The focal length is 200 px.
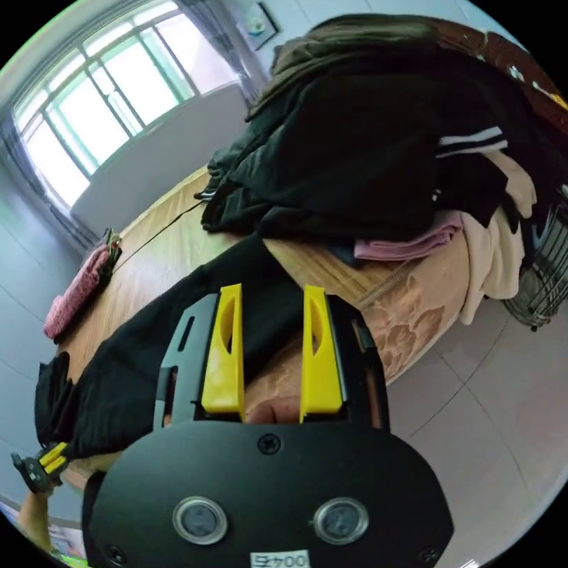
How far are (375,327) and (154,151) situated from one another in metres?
2.325

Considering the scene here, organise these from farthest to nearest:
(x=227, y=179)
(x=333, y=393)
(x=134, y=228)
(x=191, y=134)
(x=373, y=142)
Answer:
(x=191, y=134) > (x=134, y=228) > (x=227, y=179) > (x=373, y=142) > (x=333, y=393)

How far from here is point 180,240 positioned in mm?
542

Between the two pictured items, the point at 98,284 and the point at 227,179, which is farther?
the point at 98,284

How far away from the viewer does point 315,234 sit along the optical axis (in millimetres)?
294

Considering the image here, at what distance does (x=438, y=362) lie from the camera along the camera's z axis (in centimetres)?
58.7

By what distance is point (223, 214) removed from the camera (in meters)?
0.423

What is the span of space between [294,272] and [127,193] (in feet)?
7.420

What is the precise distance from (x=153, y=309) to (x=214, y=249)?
0.196 meters

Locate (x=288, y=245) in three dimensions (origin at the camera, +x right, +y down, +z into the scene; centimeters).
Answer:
(0.8, -6.8, 34.5)

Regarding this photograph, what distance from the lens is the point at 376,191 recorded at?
0.204 m

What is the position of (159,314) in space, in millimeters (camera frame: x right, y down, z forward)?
(-200, 47, 275)

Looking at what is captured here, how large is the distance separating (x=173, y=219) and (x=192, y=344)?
0.811 metres

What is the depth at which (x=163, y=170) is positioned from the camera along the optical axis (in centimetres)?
159.9

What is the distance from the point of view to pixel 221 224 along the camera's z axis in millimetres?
422

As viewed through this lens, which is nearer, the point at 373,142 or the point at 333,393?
the point at 333,393

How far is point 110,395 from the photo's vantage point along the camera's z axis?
0.710 feet

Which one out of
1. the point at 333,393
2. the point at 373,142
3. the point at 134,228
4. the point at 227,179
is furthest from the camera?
the point at 134,228

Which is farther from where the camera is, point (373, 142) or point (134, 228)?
point (134, 228)

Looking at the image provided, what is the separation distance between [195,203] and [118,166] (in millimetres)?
1710

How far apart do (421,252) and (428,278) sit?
4.6cm

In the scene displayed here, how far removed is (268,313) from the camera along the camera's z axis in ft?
0.772

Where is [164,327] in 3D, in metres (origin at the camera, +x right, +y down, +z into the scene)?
(-0.181, 0.065, 0.259)
